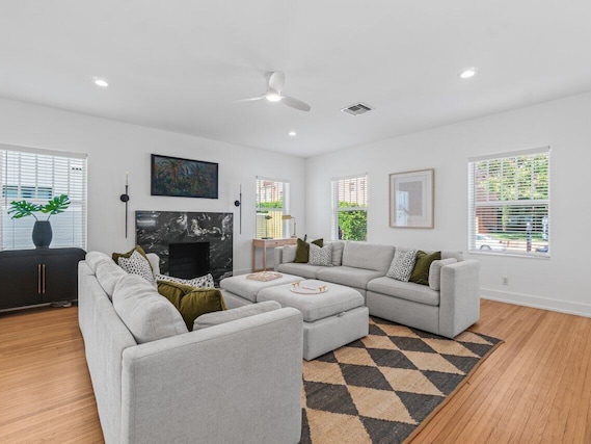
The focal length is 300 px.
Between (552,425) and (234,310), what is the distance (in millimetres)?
1979

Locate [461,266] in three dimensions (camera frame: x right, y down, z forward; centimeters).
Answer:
(169, 45, 308)

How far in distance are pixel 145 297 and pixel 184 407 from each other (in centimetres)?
51

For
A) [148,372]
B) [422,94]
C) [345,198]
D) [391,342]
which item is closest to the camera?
[148,372]

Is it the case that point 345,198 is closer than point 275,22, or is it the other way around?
point 275,22

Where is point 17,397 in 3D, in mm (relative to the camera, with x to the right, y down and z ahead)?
(-1865, 1176, 1982)

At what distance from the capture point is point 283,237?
21.9ft

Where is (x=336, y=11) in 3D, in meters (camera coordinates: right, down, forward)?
(0.29, -1.51, 2.17)

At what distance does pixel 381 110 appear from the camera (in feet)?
13.6

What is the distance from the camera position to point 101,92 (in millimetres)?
3473

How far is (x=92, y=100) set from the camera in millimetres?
3709

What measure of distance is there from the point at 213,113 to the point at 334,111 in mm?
1695

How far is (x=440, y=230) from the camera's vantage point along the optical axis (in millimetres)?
4902

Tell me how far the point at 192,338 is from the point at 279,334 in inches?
16.6

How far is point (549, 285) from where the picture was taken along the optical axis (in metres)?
3.92

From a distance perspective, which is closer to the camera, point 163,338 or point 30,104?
point 163,338

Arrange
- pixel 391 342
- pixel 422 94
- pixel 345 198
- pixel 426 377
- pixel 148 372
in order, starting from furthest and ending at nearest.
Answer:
1. pixel 345 198
2. pixel 422 94
3. pixel 391 342
4. pixel 426 377
5. pixel 148 372

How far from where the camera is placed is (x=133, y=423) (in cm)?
105

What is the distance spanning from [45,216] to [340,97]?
4.22m

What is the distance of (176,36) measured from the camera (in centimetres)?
244

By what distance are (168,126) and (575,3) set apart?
4750mm

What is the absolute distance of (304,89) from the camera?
3.45m

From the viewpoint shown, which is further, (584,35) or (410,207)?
(410,207)
